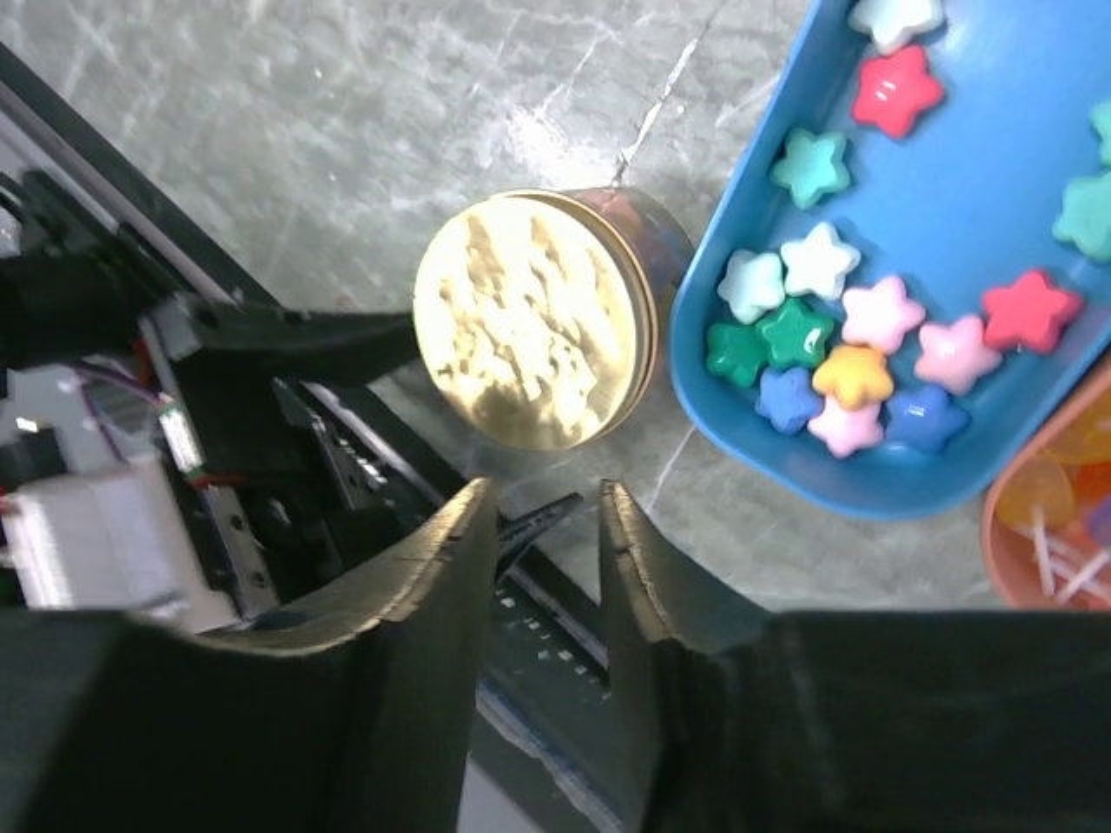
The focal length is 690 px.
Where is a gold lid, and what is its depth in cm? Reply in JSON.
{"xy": [523, 304], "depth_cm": 21.1}
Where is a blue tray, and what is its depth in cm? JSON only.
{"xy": [950, 207], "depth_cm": 20.0}
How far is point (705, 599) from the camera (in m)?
0.083
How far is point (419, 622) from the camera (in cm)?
7.6
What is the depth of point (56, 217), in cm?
42.5
